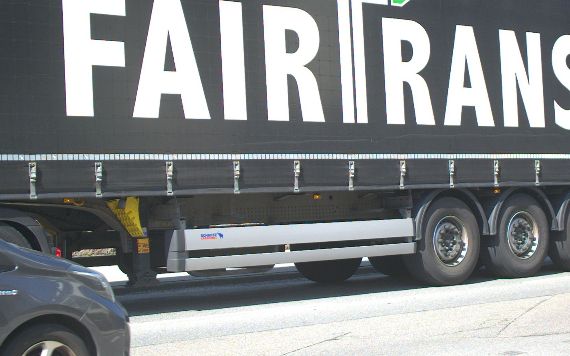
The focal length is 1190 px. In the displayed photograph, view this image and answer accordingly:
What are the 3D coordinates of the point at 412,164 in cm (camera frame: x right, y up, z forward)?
(144, 15, 1346)

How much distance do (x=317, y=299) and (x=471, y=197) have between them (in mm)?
2463

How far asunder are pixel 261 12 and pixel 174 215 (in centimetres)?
226

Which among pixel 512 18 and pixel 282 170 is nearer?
pixel 282 170

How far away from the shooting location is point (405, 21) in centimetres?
1346

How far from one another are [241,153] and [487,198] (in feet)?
13.6

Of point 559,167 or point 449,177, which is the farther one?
point 559,167

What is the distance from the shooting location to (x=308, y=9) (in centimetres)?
1265

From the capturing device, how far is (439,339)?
9855 mm

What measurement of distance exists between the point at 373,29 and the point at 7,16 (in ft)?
14.5

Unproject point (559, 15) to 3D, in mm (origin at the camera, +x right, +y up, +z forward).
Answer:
(3530, 2079, 15343)

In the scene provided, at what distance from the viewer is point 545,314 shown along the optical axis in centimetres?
1113

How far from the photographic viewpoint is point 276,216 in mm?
12934

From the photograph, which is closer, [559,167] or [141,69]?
[141,69]

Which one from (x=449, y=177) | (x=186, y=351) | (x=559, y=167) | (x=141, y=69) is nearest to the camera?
(x=186, y=351)

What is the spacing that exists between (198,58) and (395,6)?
2.79 m

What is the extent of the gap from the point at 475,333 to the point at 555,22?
619 cm

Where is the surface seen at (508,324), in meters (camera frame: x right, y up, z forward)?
(1.99, -1.30, 10.62)

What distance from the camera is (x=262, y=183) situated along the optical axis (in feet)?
39.3

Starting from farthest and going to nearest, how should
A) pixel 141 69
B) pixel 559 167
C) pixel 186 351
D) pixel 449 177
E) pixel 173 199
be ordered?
pixel 559 167
pixel 449 177
pixel 173 199
pixel 141 69
pixel 186 351

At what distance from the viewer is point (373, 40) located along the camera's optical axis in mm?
13214

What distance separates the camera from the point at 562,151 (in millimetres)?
14755

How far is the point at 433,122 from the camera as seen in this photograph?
13.7 meters
